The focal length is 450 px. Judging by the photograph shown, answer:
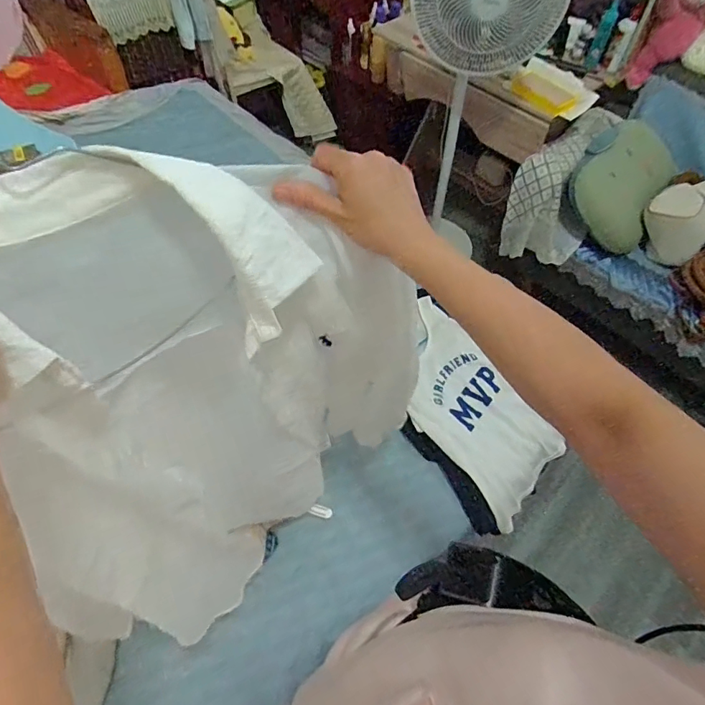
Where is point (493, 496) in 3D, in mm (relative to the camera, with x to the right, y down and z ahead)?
(297, 300, 931)

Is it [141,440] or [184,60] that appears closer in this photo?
[141,440]

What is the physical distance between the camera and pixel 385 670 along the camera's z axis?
0.326 meters

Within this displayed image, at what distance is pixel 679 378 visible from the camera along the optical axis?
4.631ft

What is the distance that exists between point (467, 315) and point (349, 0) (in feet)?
6.822

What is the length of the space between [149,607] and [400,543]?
1.506ft

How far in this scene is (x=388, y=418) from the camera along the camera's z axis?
76.8 centimetres

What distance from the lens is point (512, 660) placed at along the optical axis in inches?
10.40

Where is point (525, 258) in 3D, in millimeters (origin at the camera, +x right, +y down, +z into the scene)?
(627, -341, 1581)

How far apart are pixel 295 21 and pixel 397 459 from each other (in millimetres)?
2172

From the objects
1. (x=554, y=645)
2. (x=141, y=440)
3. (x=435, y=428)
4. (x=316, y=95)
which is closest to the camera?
(x=554, y=645)

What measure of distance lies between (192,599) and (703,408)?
1583 millimetres

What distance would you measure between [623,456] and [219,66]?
204.7 centimetres

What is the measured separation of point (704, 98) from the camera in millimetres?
1358

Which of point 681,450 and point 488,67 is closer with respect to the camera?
point 681,450

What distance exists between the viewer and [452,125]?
4.895ft

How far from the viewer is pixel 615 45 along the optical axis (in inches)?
54.52

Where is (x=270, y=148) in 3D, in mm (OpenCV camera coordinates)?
(-279, -708, 1572)

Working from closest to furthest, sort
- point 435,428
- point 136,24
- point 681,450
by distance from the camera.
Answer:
point 681,450
point 435,428
point 136,24

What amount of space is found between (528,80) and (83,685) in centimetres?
185.5

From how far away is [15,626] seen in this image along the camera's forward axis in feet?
0.838

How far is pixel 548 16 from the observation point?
1.064m

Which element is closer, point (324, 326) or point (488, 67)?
point (324, 326)
